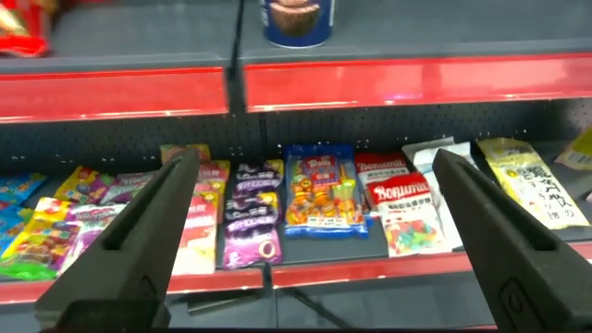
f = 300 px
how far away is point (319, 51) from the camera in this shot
10.4 inches from the camera.
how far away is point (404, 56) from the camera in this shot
10.3 inches from the camera.
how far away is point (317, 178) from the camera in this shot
25.5 inches from the camera.
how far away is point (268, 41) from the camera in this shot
11.1 inches from the camera.
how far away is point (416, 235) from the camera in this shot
23.1 inches from the camera.
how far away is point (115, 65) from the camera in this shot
10.1 inches from the camera.
